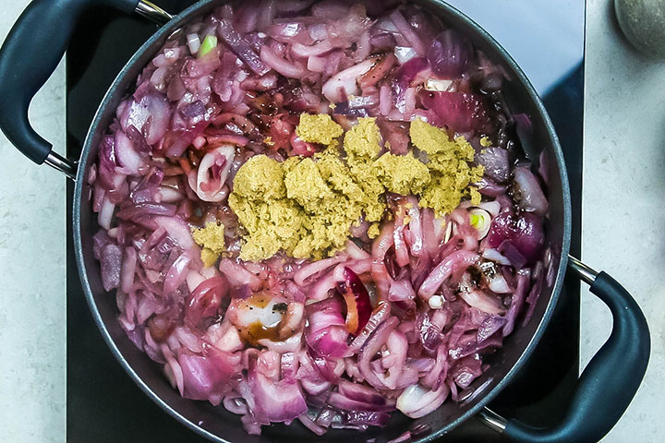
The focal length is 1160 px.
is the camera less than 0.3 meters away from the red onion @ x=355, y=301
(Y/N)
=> N.
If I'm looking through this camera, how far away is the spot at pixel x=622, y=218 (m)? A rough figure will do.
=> 0.71 meters.
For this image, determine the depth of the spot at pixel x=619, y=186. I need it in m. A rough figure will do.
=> 0.71 meters.
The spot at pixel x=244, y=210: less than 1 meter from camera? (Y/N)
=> Y.
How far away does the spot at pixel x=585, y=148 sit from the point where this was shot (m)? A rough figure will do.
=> 0.70 meters.
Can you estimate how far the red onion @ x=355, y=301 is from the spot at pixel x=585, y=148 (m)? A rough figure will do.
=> 0.17 meters.
